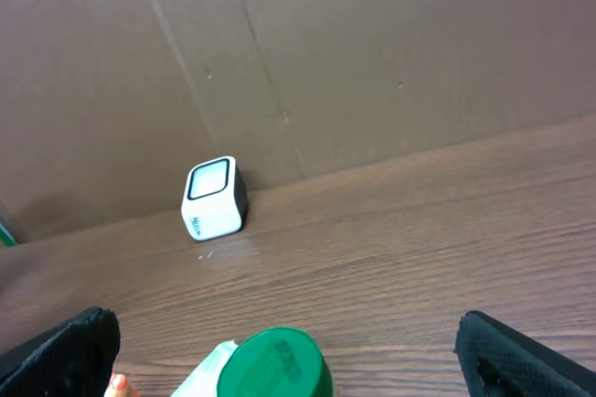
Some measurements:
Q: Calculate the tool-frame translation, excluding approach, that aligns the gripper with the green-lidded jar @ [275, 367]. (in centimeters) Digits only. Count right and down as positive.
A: -0.8, 10.6
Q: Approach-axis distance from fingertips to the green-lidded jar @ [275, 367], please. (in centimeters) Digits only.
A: 7.6
